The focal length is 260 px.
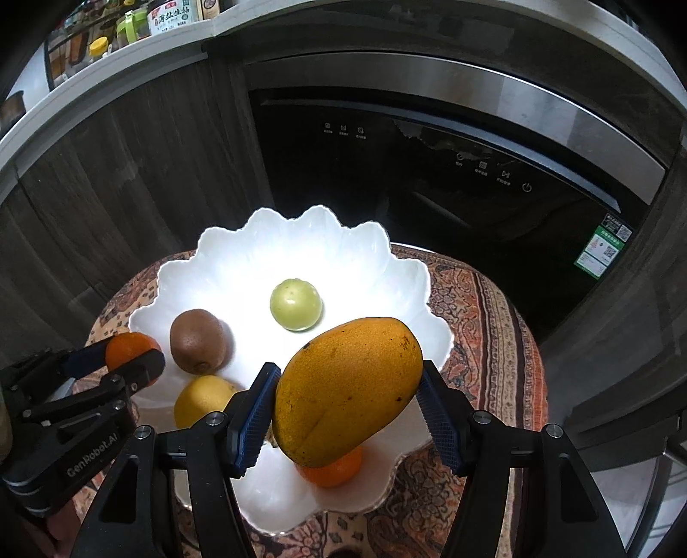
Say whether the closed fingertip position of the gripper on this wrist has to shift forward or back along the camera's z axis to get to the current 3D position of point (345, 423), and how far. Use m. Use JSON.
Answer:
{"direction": "back", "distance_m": 0.039}

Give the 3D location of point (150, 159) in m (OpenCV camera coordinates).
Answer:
(-0.317, -0.221, 0.297)

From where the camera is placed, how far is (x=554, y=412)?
0.461 meters

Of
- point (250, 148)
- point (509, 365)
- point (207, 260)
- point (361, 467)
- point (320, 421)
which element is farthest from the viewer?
point (250, 148)

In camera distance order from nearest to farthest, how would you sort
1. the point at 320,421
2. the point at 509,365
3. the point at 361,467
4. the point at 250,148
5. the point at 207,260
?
the point at 320,421 < the point at 361,467 < the point at 509,365 < the point at 207,260 < the point at 250,148

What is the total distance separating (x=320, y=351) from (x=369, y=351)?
0.019m

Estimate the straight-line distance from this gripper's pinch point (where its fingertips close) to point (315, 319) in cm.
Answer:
11.6

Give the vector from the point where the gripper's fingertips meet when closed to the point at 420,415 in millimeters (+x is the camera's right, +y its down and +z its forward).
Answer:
(48, 44, 33)

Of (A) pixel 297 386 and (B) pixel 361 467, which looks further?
(B) pixel 361 467

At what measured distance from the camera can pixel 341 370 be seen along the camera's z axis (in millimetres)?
95

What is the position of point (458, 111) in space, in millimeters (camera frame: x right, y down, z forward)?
(119, -196, 213)

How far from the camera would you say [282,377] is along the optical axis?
0.343 feet

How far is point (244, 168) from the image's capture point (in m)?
0.475

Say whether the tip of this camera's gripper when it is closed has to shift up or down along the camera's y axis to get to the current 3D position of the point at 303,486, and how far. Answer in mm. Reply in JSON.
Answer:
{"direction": "down", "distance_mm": 102}

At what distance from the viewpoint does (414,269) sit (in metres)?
0.214

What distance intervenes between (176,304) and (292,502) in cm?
21.4

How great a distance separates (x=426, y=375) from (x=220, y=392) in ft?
0.500

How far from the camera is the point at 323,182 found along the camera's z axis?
41.8 centimetres

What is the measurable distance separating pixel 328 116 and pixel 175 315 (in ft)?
1.042

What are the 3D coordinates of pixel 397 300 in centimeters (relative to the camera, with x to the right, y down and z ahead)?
(4.3, 0.4, 22.5)

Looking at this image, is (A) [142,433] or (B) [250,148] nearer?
(A) [142,433]

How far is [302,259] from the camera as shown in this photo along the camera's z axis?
271mm

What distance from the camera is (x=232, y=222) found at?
1.723ft

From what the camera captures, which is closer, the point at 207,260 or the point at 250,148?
the point at 207,260

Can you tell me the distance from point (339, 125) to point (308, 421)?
1.169 feet

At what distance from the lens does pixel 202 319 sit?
0.703 feet

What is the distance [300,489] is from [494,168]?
13.82 inches
